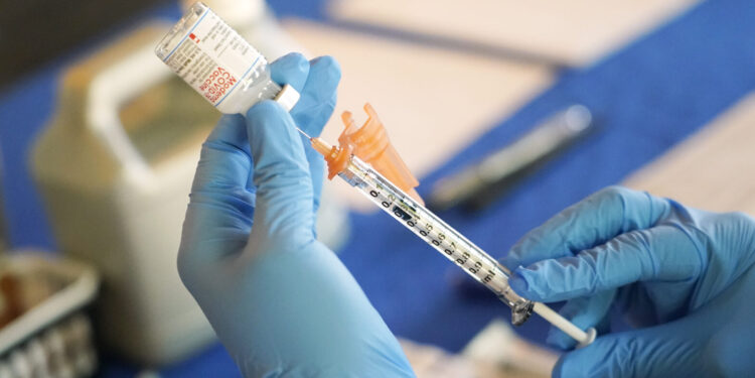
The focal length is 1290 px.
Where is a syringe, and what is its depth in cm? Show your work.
Location: (442, 239)
Opposite edges: (299, 130), (587, 344)
Apparent size = √((587 − 299)² + (344 − 130)²) = 359 px
True size ≈ 13.2 cm
Depth = focal length × true size ÷ apparent size = 1290 × 13.2 ÷ 359 = 47.4 cm
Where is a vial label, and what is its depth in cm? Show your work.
Location: (212, 57)
Opposite edges: (181, 38), (245, 77)
Apparent size = √((245 − 181)² + (77 − 38)²) = 75 px
True size ≈ 2.5 cm
Depth = focal length × true size ÷ apparent size = 1290 × 2.5 ÷ 75 = 43.0 cm
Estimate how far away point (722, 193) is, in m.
0.658
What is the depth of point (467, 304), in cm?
70.7
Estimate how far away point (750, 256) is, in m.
0.493
